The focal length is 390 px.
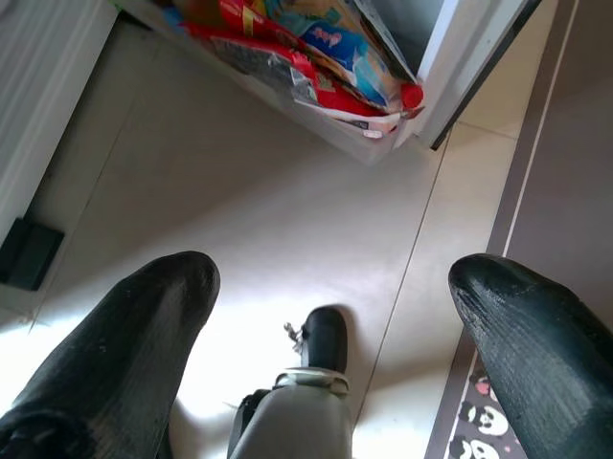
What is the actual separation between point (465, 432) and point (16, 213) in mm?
786

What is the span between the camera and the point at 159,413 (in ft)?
0.225

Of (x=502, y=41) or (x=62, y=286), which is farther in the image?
(x=62, y=286)

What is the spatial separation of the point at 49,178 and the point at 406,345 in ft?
2.215

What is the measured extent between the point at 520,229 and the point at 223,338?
49.8 cm

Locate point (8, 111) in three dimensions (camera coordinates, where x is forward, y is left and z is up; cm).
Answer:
(59.6, 47.1, 18.1)

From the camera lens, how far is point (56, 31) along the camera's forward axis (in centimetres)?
60.9

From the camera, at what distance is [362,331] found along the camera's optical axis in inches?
23.55

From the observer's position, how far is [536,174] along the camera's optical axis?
60.3 cm

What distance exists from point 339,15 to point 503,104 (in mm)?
415

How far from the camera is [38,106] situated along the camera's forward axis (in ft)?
1.977

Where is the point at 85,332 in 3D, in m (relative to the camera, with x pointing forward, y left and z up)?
(0.063, 0.037, -0.018)

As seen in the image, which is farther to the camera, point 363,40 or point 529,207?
point 529,207

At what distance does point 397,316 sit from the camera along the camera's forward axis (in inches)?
23.53

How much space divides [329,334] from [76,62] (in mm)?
612

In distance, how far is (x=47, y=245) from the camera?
2.139 ft

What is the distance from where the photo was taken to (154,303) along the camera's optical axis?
71mm

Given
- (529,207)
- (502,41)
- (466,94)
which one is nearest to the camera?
(502,41)

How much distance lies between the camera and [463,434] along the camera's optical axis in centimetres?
55.1

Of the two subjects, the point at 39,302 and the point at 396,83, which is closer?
the point at 396,83

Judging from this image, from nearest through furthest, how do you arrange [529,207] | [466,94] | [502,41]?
[502,41]
[466,94]
[529,207]

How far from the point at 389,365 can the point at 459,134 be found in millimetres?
385

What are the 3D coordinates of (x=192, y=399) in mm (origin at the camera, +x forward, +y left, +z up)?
(605, 183, -274)
